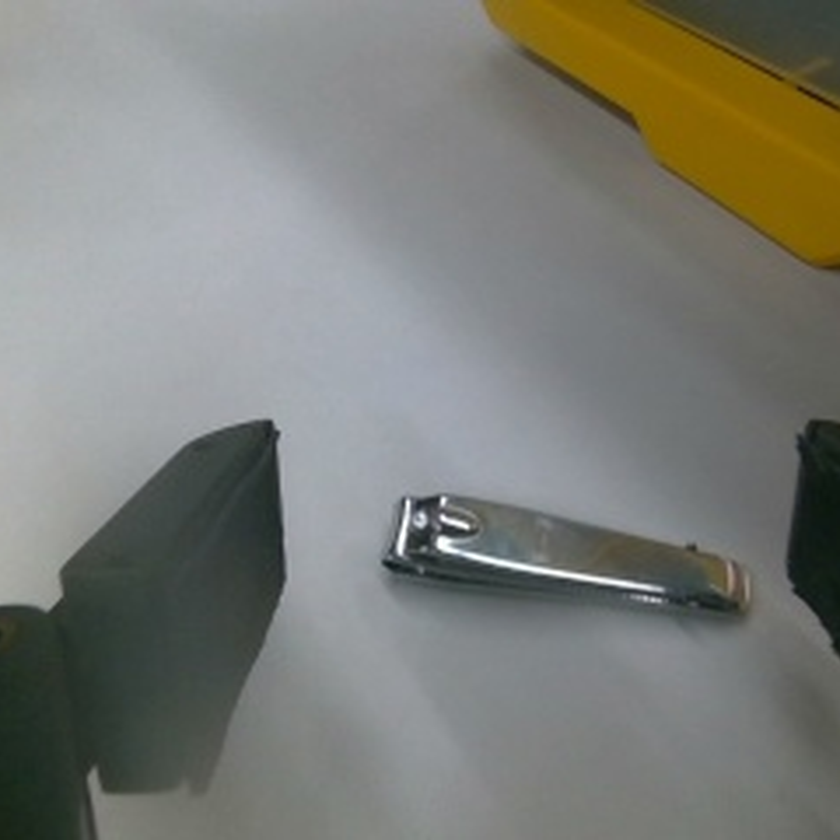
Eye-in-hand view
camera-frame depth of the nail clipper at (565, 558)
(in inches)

4.7 inches

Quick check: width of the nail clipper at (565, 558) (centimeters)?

1.0 centimeters

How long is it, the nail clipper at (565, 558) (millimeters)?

56 millimeters

